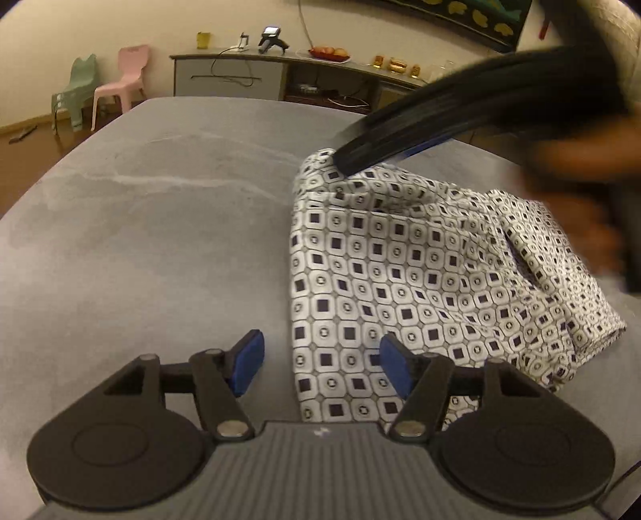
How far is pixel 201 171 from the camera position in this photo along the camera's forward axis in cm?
28.4

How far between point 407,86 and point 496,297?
1489 millimetres

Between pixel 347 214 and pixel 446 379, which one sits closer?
pixel 446 379

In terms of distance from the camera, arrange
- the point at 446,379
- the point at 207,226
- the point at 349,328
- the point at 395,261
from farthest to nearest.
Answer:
1. the point at 207,226
2. the point at 395,261
3. the point at 349,328
4. the point at 446,379

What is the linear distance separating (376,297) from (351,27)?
5.810ft

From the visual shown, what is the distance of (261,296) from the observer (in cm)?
19.6

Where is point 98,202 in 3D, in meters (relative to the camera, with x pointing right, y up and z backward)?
(-0.216, 0.070, -0.224)

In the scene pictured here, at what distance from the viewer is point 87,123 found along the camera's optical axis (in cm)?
136.0

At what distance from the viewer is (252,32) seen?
127.2cm

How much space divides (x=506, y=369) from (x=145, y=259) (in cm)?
22.5

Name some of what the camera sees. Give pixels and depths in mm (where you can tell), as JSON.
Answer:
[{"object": "grey table", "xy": [160, 248], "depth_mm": 204}, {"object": "pink chair", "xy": [134, 63], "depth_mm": 1260}, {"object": "green chair", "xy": [74, 92]}, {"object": "long sideboard", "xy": [281, 76], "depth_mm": 1232}]

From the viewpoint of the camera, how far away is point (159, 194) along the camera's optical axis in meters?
0.25

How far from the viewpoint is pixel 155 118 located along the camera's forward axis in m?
0.38

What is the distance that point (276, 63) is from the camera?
118.1cm

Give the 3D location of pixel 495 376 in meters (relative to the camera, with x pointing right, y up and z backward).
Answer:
(0.054, -0.032, -0.079)

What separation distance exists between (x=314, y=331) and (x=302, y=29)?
5.914ft

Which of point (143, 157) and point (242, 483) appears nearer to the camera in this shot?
point (242, 483)

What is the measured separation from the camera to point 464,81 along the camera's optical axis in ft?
0.30
